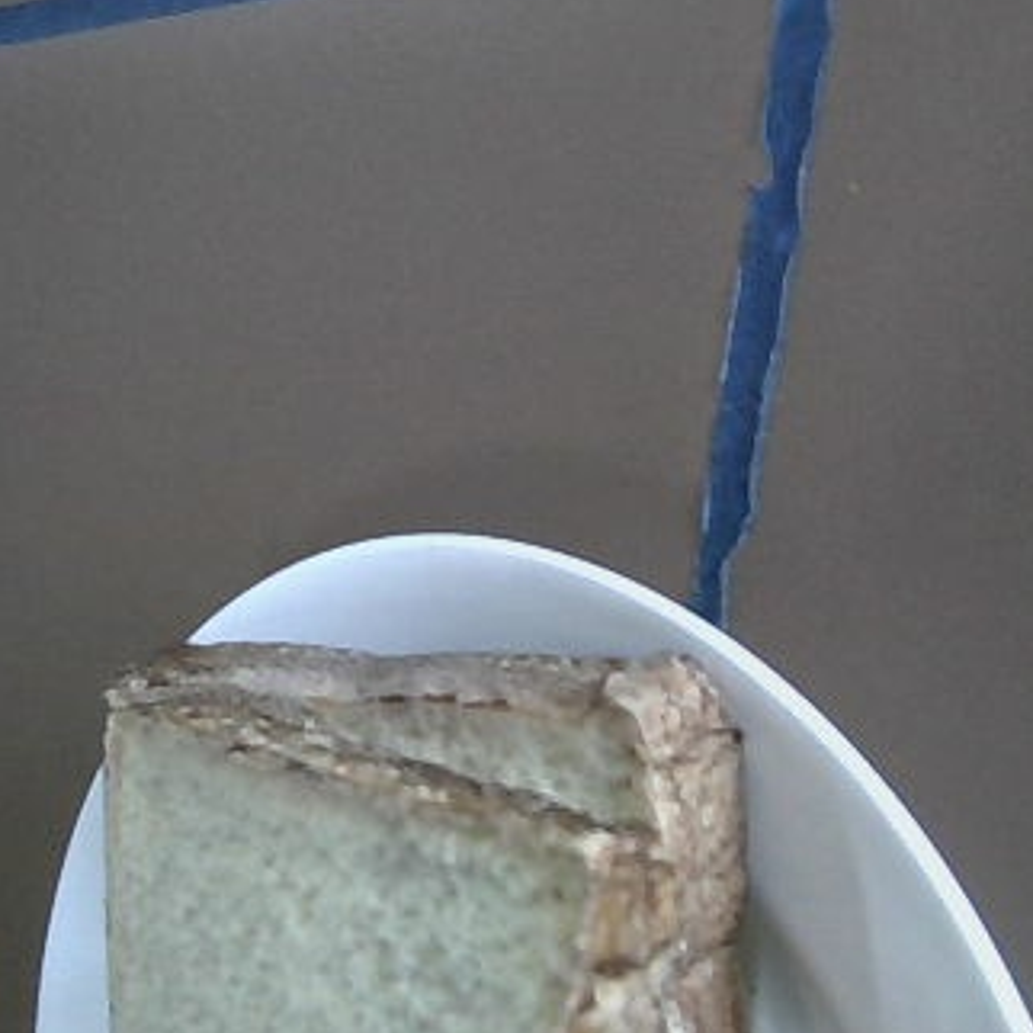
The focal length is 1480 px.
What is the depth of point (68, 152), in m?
0.355
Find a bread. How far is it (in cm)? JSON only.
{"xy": [373, 797], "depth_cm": 17.5}
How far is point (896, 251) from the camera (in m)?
0.210
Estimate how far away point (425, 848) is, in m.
0.168
